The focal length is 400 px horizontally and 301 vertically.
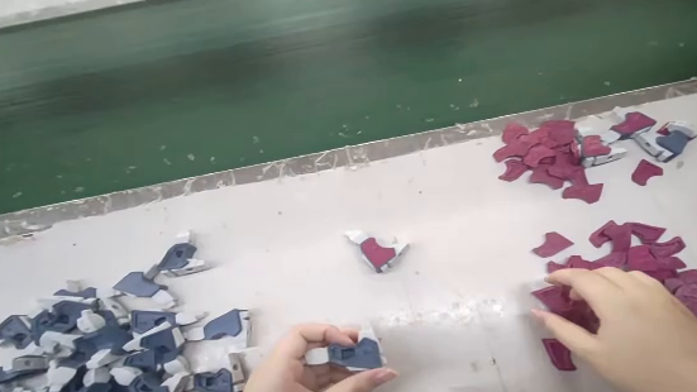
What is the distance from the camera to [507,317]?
31.1cm

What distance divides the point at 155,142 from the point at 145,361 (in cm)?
31.4

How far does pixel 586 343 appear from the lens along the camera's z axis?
0.778 ft

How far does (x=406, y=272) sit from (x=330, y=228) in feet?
0.297

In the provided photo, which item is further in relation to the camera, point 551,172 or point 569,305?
point 551,172

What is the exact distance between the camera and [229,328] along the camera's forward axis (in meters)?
0.332

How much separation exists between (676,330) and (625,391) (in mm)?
57

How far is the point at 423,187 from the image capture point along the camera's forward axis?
0.391 meters

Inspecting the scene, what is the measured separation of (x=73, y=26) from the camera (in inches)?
25.25

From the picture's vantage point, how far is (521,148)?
39.2 centimetres

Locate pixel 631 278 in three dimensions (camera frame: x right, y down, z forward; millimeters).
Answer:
(194, 74, 246)

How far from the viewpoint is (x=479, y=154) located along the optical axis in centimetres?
40.3

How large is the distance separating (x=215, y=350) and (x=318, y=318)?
0.093 metres

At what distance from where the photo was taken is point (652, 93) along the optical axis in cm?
41.6

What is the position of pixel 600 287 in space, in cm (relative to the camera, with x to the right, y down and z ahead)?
(16.8, 8.0, 24.1)

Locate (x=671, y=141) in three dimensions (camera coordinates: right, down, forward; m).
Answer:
(0.310, -0.070, 0.365)

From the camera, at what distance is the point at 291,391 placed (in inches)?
9.20

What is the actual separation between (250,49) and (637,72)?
0.464 metres

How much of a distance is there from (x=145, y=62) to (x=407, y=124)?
369 millimetres
